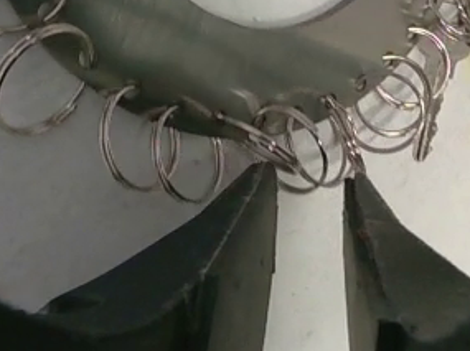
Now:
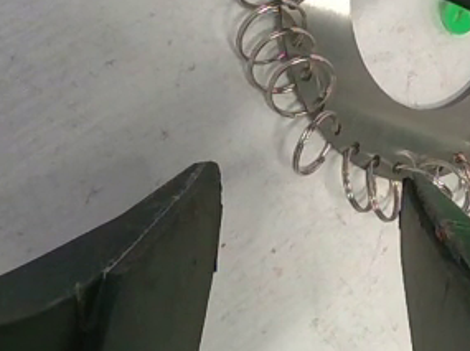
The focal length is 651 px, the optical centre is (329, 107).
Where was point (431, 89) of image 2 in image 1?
out of view
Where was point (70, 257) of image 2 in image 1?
on the gripper
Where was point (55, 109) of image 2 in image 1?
out of view
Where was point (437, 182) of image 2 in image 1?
[294, 137]
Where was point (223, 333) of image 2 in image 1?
out of view
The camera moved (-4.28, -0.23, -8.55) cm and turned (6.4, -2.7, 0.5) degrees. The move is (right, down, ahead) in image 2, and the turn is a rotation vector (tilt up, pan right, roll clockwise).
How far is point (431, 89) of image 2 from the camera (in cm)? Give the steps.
Match in image 1: out of view, so can't triangulate
Depth ≈ 24.6 cm
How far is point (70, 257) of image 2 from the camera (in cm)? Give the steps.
Match in image 1: it moves with the camera, so can't triangulate
Depth ≈ 9.1 cm
